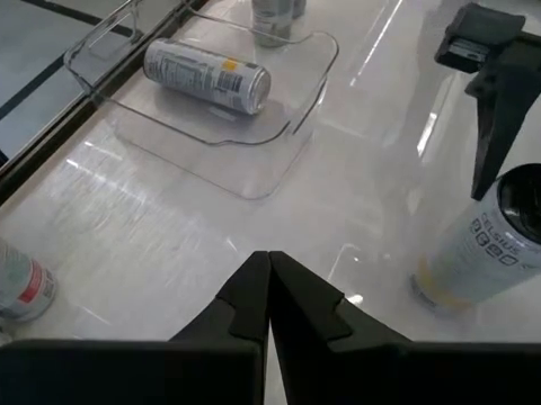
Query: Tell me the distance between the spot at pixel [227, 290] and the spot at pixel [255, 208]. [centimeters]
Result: 30.9
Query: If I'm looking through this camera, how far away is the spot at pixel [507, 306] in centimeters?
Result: 33.5
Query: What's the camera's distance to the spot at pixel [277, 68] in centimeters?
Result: 50.2
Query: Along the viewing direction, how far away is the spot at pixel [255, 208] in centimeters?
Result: 38.5
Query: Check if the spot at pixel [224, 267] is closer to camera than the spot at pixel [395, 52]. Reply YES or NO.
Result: YES
